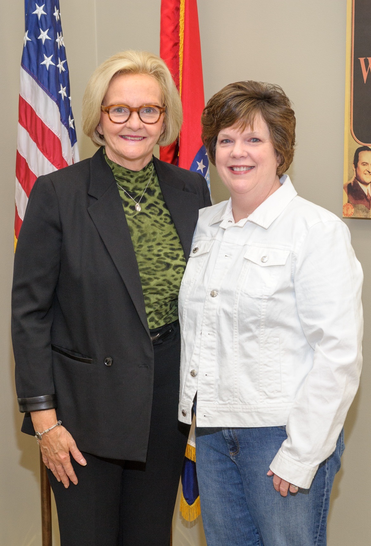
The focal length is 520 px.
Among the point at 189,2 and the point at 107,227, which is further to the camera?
the point at 189,2

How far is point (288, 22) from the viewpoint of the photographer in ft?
6.81

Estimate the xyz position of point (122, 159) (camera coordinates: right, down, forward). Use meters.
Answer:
(-0.20, -0.35, 1.62)

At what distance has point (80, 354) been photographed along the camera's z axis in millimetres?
1512

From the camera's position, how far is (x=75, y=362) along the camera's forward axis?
4.90 ft

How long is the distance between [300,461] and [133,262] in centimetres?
68

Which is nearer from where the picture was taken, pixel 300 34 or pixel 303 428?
pixel 303 428

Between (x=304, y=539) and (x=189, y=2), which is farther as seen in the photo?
(x=189, y=2)

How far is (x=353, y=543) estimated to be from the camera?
7.21 feet

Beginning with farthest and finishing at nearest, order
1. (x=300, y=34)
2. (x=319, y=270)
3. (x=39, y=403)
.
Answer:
(x=300, y=34) > (x=39, y=403) > (x=319, y=270)

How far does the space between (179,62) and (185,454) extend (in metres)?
1.58

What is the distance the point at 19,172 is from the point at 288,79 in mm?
1149

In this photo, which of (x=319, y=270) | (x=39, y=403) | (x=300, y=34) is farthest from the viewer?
(x=300, y=34)

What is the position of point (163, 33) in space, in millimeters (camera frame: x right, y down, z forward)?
(-91, -998, 2170)

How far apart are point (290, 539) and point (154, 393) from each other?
553mm

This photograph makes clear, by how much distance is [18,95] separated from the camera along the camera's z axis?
2.33 meters

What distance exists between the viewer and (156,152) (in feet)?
8.81

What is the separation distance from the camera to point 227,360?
1364 mm

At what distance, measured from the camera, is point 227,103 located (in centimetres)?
139

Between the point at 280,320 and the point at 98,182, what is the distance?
69 cm

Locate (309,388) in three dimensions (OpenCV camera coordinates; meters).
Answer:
(0.30, 0.27, 1.24)

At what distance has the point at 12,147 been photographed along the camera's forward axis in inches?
91.7

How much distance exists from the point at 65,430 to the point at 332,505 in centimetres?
132
